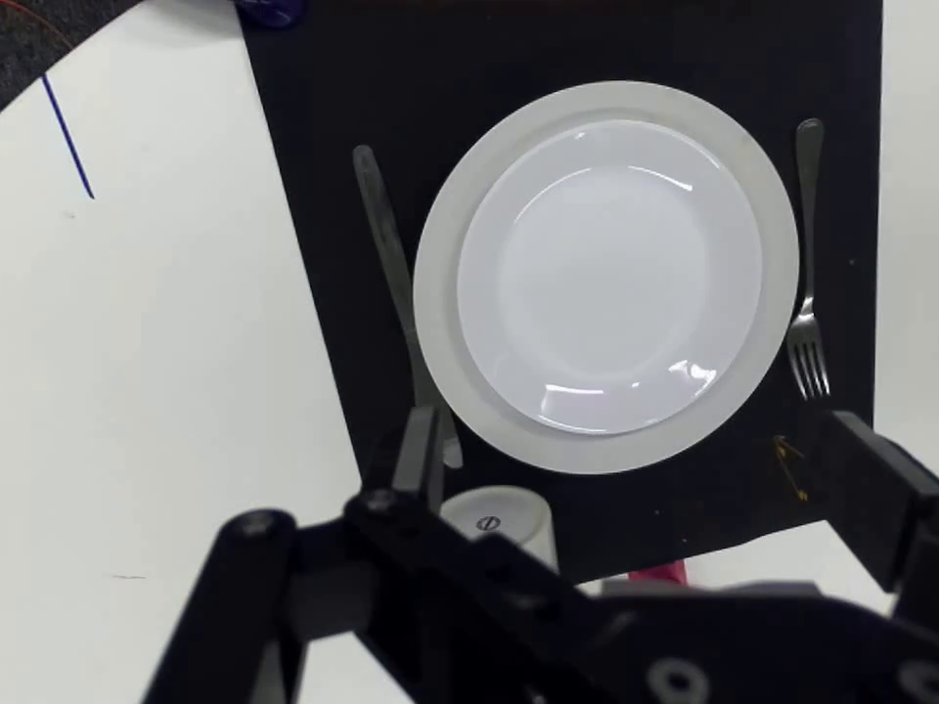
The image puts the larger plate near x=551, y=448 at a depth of 434 mm.
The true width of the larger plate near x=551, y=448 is 239 mm.
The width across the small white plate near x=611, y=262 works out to 190 mm.
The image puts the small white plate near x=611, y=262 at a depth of 416 mm.
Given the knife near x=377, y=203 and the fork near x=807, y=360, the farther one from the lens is the fork.
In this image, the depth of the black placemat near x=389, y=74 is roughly 376 mm.
